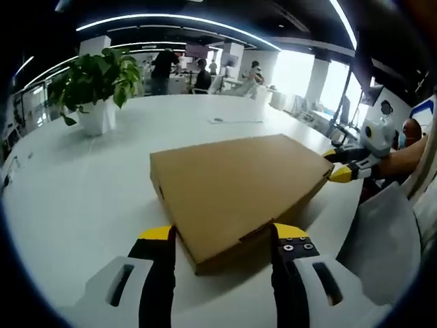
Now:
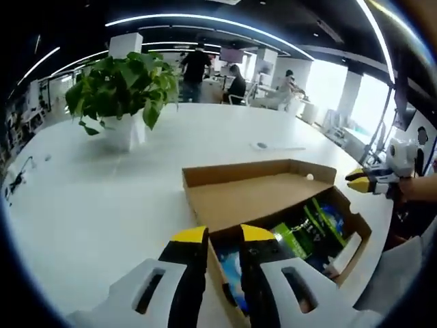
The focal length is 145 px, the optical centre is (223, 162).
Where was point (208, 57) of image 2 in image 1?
[175, 55]
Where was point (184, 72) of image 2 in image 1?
[152, 71]
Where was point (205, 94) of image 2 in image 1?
[172, 90]
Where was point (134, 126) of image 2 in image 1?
[106, 112]
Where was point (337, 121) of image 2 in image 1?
[305, 106]
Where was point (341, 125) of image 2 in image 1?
[309, 109]
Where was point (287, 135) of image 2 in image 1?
[246, 113]
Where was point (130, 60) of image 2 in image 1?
[104, 55]
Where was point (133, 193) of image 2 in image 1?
[105, 162]
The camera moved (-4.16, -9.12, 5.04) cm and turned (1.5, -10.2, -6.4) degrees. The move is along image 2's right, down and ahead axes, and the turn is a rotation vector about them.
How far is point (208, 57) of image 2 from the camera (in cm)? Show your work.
In image 1: (175, 55)
Lens distortion: too large to triangulate
Estimated depth ≈ 209.4 cm
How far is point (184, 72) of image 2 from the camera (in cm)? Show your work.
In image 1: (152, 71)
Lens distortion: too large to triangulate
Estimated depth ≈ 217.8 cm
